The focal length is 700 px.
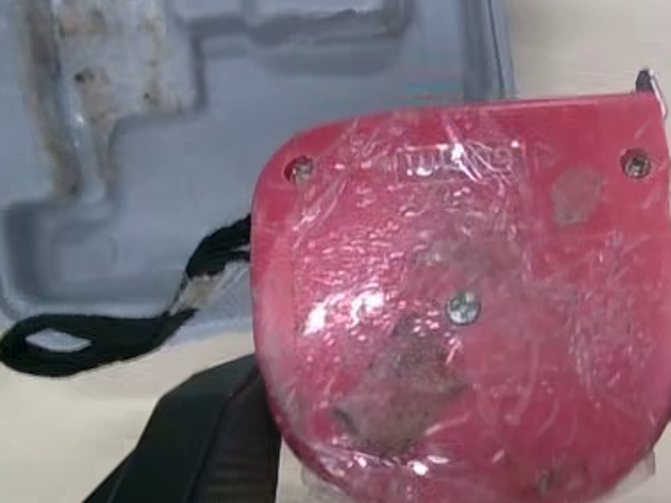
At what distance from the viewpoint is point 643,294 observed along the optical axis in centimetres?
8.5

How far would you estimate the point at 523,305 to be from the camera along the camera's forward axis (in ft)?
0.28

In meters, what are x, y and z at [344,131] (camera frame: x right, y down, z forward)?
(0.001, -0.016, 0.095)

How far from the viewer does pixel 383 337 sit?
8.8cm

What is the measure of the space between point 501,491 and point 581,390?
0.02 m

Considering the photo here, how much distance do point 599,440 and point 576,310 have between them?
0.02 meters

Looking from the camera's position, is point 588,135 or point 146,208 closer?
point 588,135

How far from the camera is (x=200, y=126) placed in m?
0.17

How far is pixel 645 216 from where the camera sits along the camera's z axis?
0.286 feet

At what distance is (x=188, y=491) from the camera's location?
67 millimetres

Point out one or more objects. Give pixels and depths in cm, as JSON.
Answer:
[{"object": "tape measure", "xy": [466, 376], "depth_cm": 8.6}]

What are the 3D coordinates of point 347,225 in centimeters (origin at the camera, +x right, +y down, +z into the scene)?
(0.2, -0.3, 9.2)

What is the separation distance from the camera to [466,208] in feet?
0.29

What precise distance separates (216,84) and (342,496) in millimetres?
110

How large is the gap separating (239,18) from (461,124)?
9.2 cm

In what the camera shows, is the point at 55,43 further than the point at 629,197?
Yes

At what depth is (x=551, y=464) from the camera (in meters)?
0.08

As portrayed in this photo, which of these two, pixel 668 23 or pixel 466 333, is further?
pixel 668 23
